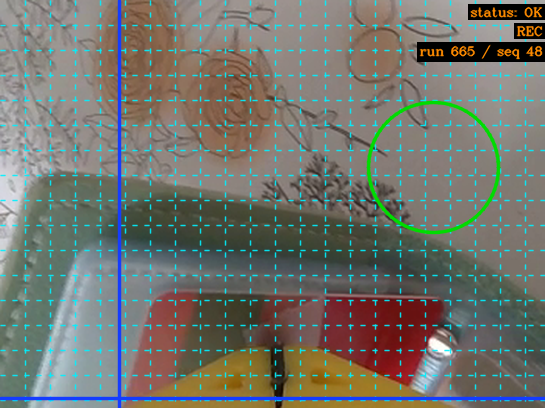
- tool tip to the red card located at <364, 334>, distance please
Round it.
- 0.02 metres.
